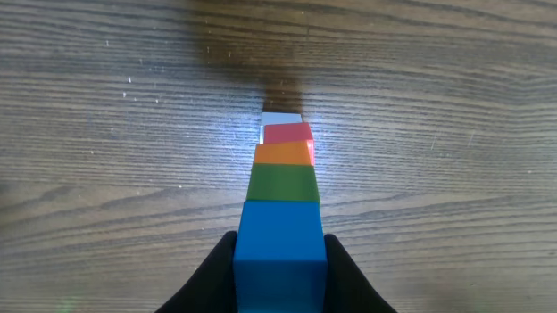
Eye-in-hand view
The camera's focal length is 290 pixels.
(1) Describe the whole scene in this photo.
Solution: A dark gripper is at the bottom of the view, with a blue block between its fingers. Beyond it, green, orange, red and pale blocks appear in a column, seen from above. They are over a surface with a wavy wood grain.
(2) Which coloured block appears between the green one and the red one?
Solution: The orange block
(3) From this vantage point, how far off is the green cube located at <284, 183>?
Solution: 10.7 centimeters from the camera.
(4) Please determine how far apart the surface at <29, 212> and the surface at <300, 76> are.
Solution: I'd say 23.2 centimeters.
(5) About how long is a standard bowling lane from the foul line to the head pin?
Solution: A standard bowling lane is about 18.3 metres (60 feet) from the foul line to the head pin.
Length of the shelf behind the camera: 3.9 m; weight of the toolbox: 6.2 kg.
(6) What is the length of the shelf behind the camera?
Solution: 3.9 m
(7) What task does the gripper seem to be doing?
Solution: Stacking coloured blocks
